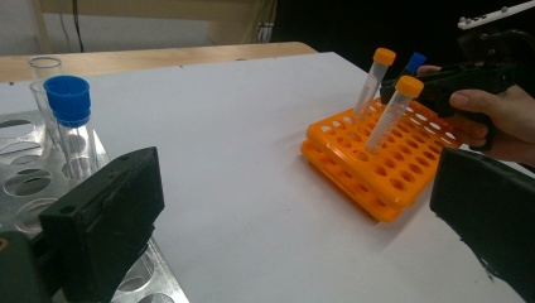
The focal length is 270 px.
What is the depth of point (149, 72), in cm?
38.4
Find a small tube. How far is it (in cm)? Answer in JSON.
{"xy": [409, 85], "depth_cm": 23.8}
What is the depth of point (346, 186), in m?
0.28
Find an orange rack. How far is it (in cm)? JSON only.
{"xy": [384, 179], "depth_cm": 26.0}
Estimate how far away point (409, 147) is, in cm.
31.8
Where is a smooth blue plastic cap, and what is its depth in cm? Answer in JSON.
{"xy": [66, 87], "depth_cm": 12.1}
